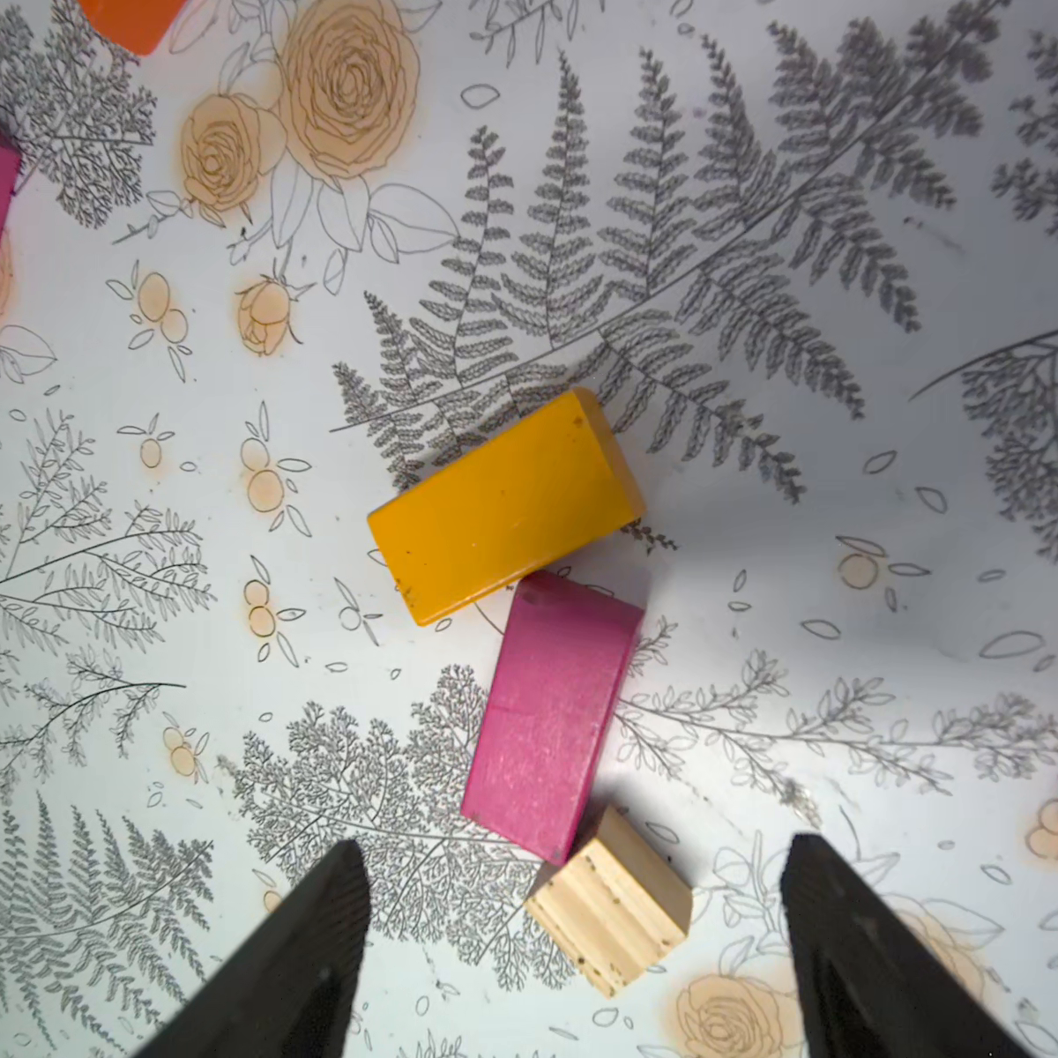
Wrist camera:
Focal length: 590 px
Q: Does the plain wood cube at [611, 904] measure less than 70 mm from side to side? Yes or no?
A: Yes
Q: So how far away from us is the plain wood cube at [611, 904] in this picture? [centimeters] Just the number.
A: 14.0
